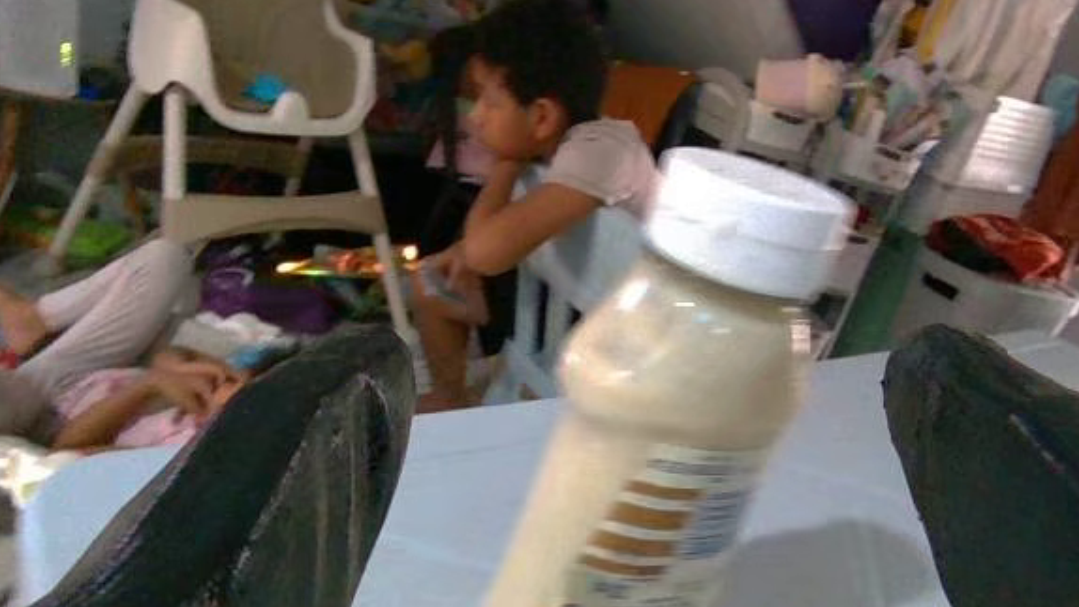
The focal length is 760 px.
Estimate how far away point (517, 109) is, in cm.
102.0
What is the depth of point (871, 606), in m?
0.278
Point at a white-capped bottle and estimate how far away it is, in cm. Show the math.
Location: (662, 457)
Edge pixels: (562, 402), (760, 477)
Span in pixels = √((760 - 562)² + (477 - 402)²) = 212 px
True span ≈ 4.8 cm
Depth = focal length · true span / span in pixels = 760 · 4.8 / 212 = 17.2 cm
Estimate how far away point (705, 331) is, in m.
0.152
